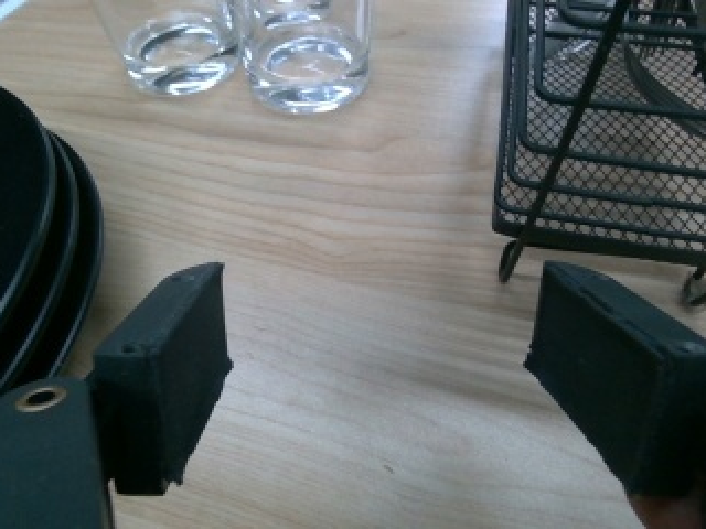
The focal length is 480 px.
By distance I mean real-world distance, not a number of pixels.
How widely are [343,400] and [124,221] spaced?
12.0 cm

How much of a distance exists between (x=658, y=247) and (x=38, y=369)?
180 mm

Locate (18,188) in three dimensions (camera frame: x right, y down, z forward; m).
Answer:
(-0.106, -0.024, 0.148)

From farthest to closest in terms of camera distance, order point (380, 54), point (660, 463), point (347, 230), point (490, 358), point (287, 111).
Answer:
point (380, 54) > point (287, 111) > point (347, 230) > point (490, 358) > point (660, 463)

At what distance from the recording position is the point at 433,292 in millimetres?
173

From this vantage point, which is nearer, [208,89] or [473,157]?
[473,157]

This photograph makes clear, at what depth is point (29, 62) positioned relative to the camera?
0.900ft

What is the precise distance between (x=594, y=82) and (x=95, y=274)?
14.8cm

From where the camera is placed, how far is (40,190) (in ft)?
0.474

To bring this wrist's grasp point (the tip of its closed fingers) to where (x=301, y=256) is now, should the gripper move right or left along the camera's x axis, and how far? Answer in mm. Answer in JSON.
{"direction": "left", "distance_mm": 26}

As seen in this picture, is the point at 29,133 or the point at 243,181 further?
the point at 243,181

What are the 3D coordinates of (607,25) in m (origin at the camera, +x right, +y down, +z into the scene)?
(0.050, -0.047, 0.096)

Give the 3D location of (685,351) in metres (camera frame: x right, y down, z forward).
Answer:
(0.045, 0.012, 0.065)

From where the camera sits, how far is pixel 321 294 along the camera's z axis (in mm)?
174

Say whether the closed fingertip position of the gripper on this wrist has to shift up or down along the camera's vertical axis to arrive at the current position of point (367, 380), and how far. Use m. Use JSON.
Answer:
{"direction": "down", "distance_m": 0.031}

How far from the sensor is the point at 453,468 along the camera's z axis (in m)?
0.138

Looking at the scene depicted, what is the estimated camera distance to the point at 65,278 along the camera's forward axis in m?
0.138

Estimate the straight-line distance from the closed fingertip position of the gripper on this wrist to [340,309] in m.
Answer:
0.059

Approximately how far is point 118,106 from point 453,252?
0.189 m

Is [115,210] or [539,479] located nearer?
[539,479]

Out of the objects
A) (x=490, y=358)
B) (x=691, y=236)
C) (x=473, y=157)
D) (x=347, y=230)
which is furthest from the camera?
(x=473, y=157)

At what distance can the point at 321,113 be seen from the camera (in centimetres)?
23.6

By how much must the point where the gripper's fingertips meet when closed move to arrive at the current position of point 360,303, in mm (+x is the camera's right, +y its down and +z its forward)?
(-3, 7, 59)

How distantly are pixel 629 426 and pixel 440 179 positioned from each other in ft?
0.486

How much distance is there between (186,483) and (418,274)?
0.336 feet

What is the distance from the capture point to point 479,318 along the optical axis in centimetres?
16.6

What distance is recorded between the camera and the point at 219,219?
0.197m
